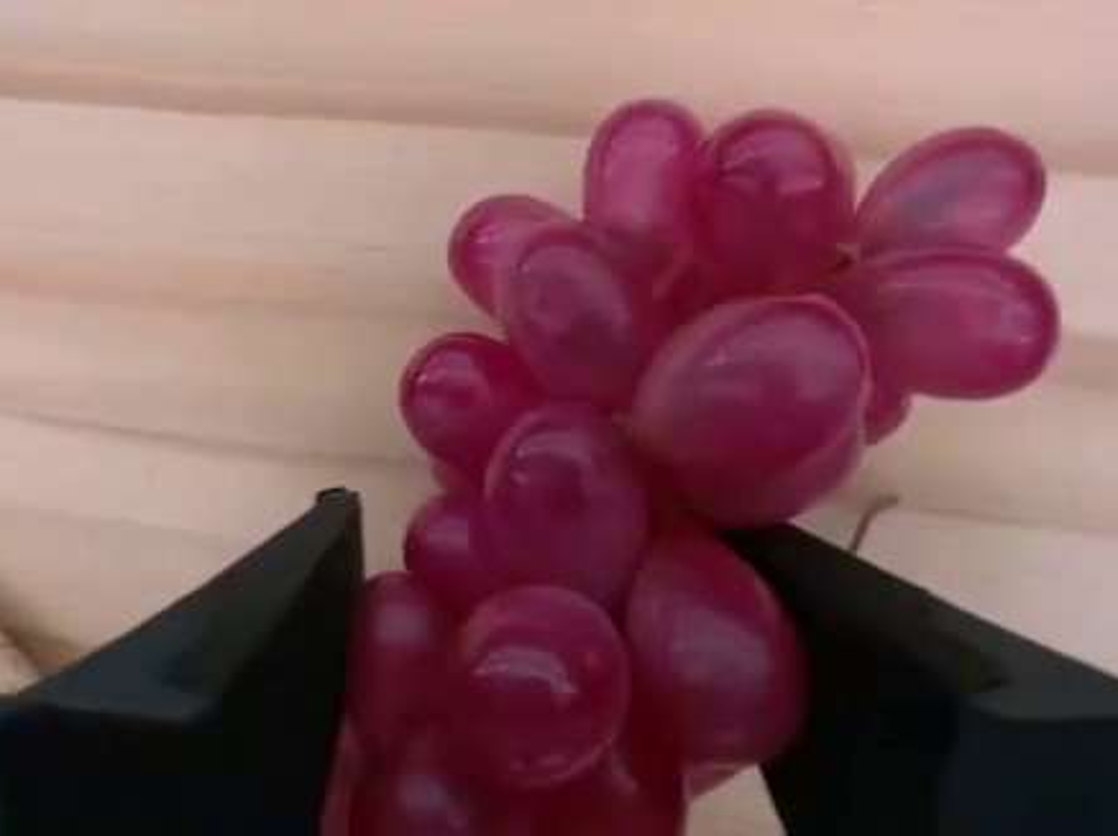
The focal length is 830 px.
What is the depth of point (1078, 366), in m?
0.11
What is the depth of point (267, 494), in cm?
13.0
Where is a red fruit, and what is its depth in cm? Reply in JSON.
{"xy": [538, 660], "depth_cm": 6.8}
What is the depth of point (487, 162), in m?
0.12
